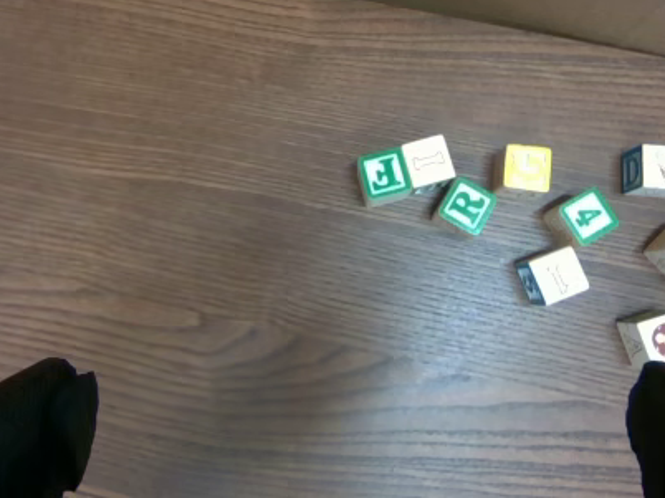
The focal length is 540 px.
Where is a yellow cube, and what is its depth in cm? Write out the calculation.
Position in the image: (523, 164)
Opposite edges: (497, 167), (550, 169)
Size in pixels = sqrt((550 - 497)^2 + (169 - 167)^2) = 53 px
Real size: about 3.5 cm
Distance = focal length * real size / size in pixels = 540 * 3.5 / 53 = 35.7 cm
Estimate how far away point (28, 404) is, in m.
0.083
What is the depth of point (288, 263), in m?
0.376
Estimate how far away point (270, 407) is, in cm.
35.8
